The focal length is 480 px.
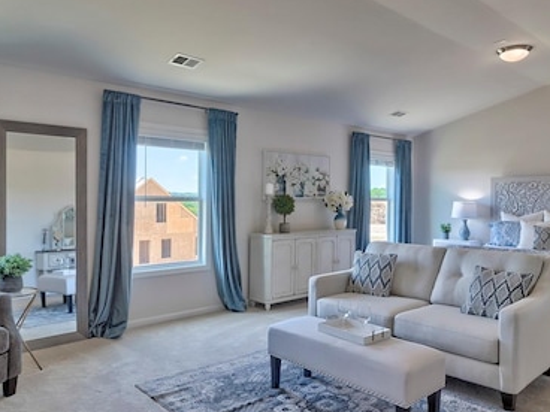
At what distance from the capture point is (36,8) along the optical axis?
11.0ft

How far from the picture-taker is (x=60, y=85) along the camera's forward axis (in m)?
4.43

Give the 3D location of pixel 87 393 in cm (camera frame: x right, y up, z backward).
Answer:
(-127, -128, -319)

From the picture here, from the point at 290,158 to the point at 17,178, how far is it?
128 inches

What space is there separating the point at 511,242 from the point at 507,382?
13.0 feet

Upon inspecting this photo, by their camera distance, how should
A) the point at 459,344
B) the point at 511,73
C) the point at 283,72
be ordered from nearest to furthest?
the point at 459,344, the point at 283,72, the point at 511,73

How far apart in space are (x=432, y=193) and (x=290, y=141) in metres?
2.96

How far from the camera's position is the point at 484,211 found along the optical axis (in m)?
7.25

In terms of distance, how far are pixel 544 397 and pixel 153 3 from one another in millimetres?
3806

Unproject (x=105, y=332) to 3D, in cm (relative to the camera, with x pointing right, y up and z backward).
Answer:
(-160, -120, -449)

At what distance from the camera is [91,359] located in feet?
12.8

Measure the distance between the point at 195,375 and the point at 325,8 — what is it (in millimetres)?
2962

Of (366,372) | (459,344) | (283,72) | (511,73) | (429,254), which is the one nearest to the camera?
(366,372)

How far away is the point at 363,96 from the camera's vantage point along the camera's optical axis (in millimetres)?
5935

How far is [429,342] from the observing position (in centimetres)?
325

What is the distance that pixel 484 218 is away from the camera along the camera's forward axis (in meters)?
7.28

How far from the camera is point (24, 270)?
12.1 ft

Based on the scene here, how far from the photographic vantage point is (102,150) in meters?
4.63

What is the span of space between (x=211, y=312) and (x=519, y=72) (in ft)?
15.2

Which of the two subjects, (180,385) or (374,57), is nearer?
(180,385)

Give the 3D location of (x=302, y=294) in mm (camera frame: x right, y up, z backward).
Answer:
(351, -1133, -6006)

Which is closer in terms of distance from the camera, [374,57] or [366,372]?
[366,372]

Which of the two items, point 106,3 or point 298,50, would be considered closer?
point 106,3
